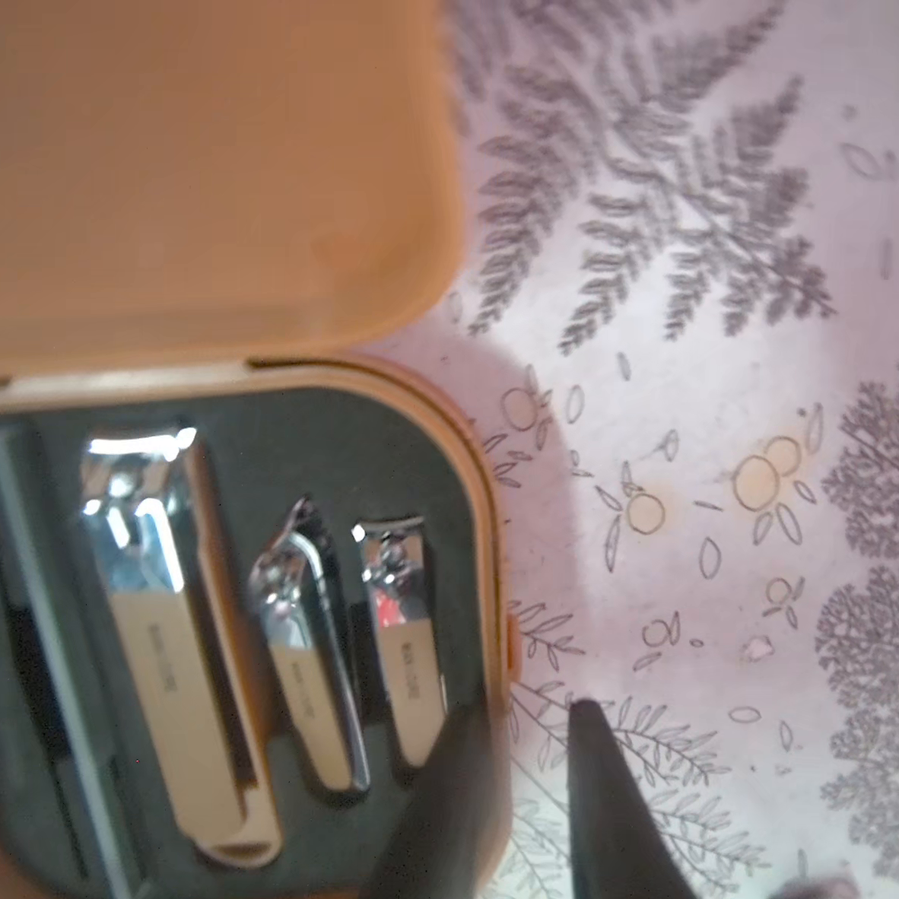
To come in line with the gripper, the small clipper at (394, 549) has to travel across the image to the right.
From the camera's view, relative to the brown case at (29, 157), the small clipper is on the right.
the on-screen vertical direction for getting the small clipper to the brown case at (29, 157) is up
